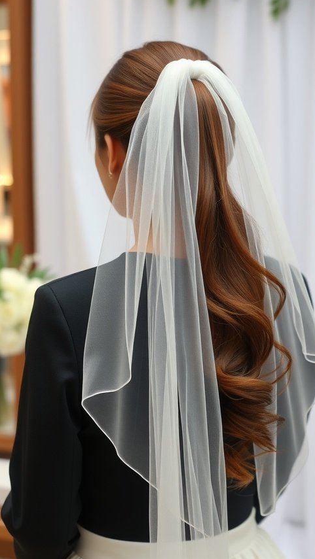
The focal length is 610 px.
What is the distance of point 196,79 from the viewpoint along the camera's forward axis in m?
0.74

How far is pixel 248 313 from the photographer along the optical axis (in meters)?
0.75

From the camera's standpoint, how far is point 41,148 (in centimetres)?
185

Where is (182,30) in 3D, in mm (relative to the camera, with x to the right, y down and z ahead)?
(68, -686, 1684)

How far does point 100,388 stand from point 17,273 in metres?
0.83

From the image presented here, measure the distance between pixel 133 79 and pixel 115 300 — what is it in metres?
0.28

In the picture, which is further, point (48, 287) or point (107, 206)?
point (107, 206)

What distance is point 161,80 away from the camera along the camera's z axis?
0.71m

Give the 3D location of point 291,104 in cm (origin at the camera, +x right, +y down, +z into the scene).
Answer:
(37, -48, 167)

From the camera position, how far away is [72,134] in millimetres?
1793

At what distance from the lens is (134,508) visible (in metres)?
0.82

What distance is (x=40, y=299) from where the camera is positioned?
29.0 inches

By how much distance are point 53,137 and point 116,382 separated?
1.29 m

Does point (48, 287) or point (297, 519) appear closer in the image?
point (48, 287)

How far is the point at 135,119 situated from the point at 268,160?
96 cm

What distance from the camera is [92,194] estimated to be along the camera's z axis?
71.7 inches

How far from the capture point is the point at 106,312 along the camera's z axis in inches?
28.5

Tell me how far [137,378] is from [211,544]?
0.73 ft

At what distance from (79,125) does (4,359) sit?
71cm

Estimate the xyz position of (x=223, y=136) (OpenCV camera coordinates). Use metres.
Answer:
(0.08, -0.17, 0.74)

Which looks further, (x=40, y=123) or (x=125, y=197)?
(x=40, y=123)
